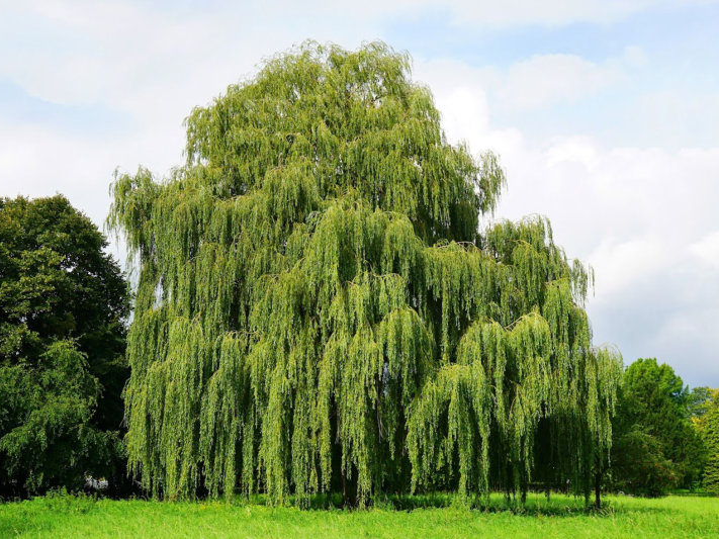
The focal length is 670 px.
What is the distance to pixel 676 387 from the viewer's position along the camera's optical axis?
54329 mm

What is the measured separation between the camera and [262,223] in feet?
59.2

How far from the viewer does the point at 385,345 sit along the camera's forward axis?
15443 millimetres

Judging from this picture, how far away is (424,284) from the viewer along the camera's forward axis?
16750 mm

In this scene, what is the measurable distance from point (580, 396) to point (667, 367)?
138ft

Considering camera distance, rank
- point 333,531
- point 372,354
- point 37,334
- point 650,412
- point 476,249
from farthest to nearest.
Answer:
point 650,412
point 37,334
point 476,249
point 372,354
point 333,531

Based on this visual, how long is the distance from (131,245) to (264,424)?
7870mm

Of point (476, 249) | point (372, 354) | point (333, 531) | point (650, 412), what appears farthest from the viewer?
point (650, 412)

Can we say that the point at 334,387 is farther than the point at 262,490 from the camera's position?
No

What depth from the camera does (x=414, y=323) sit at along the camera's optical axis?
15.2 m

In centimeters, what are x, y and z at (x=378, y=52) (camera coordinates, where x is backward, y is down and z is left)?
(-2094, -681, -60)

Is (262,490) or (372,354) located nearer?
(372,354)

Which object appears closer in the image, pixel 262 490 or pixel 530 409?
pixel 530 409

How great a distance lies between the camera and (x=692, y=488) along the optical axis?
1921 inches

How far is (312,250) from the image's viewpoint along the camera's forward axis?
1598cm

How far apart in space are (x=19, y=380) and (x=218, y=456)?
9411 millimetres

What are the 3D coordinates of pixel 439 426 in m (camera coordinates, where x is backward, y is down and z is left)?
(-15.46, 3.62, -1.84)

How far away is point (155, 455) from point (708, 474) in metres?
39.3

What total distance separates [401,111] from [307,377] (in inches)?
335

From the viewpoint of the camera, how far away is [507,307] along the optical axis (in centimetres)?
1716

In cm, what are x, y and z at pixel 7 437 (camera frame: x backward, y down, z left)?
(-2047, 519, 1088)

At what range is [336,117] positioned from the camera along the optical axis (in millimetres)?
19725

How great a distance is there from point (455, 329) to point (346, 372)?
347cm
